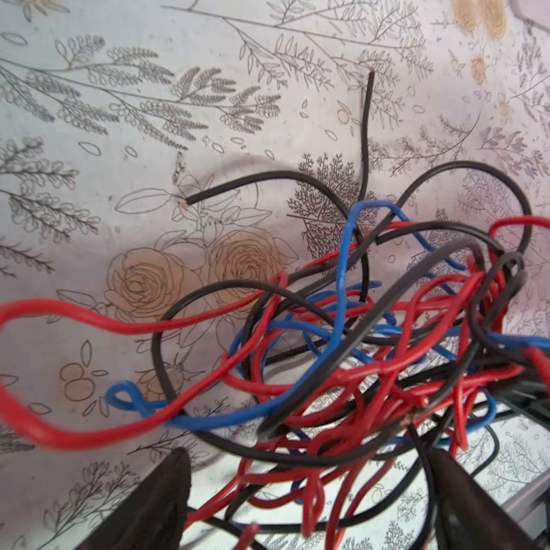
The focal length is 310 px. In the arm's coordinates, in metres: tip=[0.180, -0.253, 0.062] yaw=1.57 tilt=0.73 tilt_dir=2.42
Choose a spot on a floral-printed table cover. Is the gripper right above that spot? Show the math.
Floral-printed table cover: pixel (65, 113)
Going straight down, the gripper lands at: (247, 414)
Offset right in the image ≈ -0.069 m
Offset up in the image ≈ 0.111 m
Image right, in the arm's axes = (cos(yaw), sin(yaw)) = (cos(1.57), sin(1.57)) = (0.001, 1.000)
Image up, in the arm's axes = (-sin(yaw), cos(yaw)) = (-1.000, 0.001)
Move = offset right × image right + offset up × image up = -0.069 × (0.001, 1.000) + 0.111 × (-1.000, 0.001) = (-0.111, -0.069) m
Target = tip + move = (0.180, -0.253) + (-0.111, -0.069) = (0.069, -0.322) m
Distance to move = √((-0.111)² + (-0.069)²) = 0.131 m
Lined up (within 0.02 m)? 0.131 ≥ 0.02, so no
